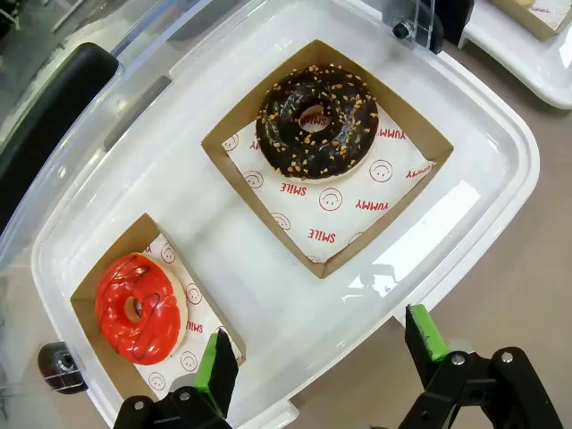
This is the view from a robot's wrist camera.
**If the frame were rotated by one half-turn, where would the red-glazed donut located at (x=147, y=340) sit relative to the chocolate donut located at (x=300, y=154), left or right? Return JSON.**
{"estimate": "right"}

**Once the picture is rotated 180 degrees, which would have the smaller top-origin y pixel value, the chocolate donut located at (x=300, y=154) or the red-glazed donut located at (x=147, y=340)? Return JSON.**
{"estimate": "the red-glazed donut"}

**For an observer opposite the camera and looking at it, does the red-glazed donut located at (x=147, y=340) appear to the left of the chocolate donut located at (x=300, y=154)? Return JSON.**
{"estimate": "no"}

